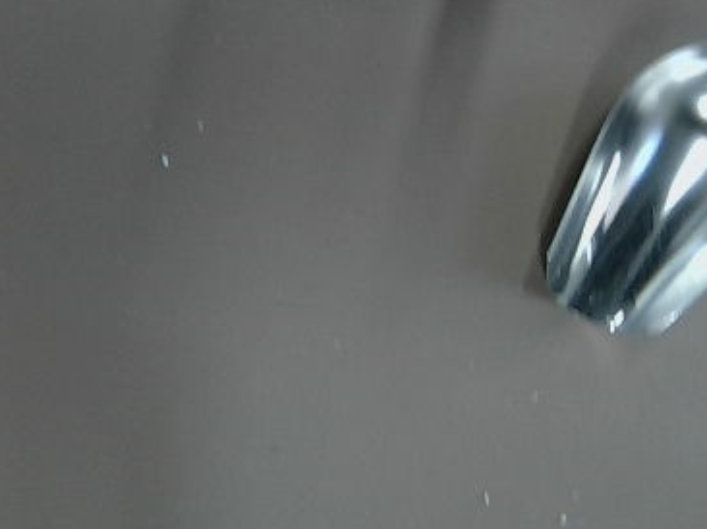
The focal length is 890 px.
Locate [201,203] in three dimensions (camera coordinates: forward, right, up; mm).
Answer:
(423, -72, 29)

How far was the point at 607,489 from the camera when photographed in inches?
17.87

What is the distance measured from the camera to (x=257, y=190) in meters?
0.426

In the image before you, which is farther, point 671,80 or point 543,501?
point 543,501

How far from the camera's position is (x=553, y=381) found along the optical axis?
0.448 meters

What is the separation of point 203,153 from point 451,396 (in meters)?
0.168

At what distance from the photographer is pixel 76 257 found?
1.365ft

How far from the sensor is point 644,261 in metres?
0.429

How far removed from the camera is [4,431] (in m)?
0.415

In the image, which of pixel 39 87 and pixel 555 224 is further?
pixel 555 224

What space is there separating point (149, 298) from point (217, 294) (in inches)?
1.23

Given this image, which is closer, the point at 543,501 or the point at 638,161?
the point at 638,161

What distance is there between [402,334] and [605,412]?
0.365 feet

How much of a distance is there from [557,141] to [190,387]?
0.707 ft

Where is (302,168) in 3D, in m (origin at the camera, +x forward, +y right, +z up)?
(0.428, -0.025, 0.046)

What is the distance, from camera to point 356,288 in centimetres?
43.3

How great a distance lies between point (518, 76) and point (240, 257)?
0.538 feet

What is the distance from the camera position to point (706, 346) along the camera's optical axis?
458 millimetres

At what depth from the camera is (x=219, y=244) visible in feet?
1.393

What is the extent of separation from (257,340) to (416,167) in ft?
0.373

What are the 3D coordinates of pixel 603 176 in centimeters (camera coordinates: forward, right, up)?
(41.9, 11.8, 4.2)
